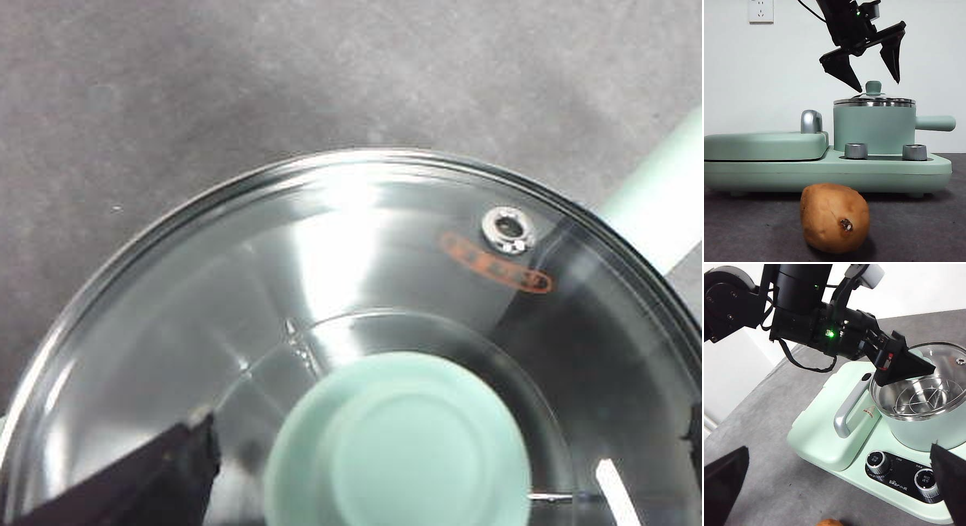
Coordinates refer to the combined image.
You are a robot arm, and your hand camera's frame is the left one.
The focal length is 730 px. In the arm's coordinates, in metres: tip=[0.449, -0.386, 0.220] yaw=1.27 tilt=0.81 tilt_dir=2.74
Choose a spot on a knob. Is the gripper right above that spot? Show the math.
Knob: at (398, 486)
Spot straight below the gripper: (460, 432)
Gap right in the image: about -0.011 m
Gap up in the image: about -0.009 m
Image right, in the arm's axes = (cos(yaw), sin(yaw)) = (cos(1.27), sin(1.27)) = (0.296, 0.955)
Image up, in the arm's axes = (-sin(yaw), cos(yaw)) = (-0.955, 0.296)
Move = gap right * image right + gap up * image up = -0.011 * (0.296, 0.955) + (-0.009) * (-0.955, 0.296) = (0.005, -0.013) m
New position = tip + move = (0.449, -0.386) + (0.005, -0.013) = (0.454, -0.399) m
Length of the move = sqrt(0.005^2 + (-0.013)^2) = 0.014 m
Lined up (within 0.02 m)? 0.014 < 0.02, so yes
